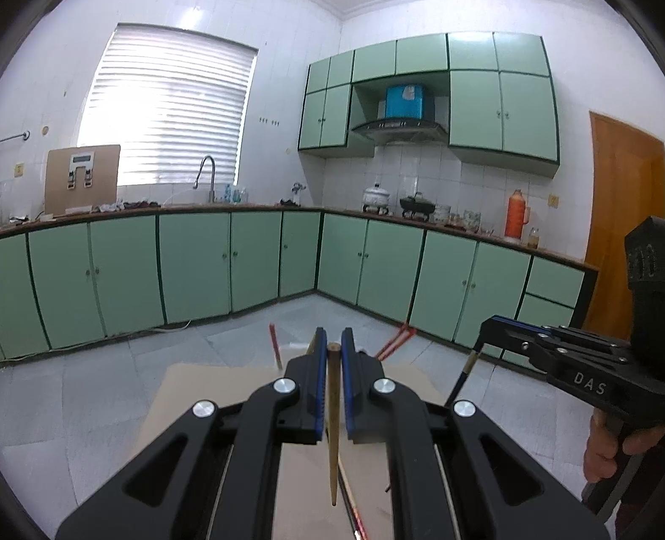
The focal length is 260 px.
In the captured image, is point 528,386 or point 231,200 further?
point 231,200

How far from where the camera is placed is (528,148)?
114.4 cm

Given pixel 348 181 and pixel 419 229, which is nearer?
pixel 419 229

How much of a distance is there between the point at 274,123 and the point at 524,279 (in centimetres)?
245.1

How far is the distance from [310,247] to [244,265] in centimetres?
66.5

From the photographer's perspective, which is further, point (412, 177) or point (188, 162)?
point (412, 177)

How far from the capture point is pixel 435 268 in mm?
1630

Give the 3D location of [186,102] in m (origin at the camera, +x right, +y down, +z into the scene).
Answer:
(-1.167, -1.347, 1.520)

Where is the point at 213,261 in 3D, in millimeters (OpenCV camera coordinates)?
(-762, -55, 1551)

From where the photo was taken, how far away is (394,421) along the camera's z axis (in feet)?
0.203

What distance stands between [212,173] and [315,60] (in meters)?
1.865

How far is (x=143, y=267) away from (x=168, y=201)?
0.727 meters

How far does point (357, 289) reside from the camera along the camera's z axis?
2101 millimetres

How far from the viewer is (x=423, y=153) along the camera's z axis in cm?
208.4

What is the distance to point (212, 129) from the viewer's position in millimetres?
1785

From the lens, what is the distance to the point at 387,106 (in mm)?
1902

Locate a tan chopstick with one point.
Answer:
(332, 427)

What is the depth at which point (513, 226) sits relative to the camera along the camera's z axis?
1.349 m
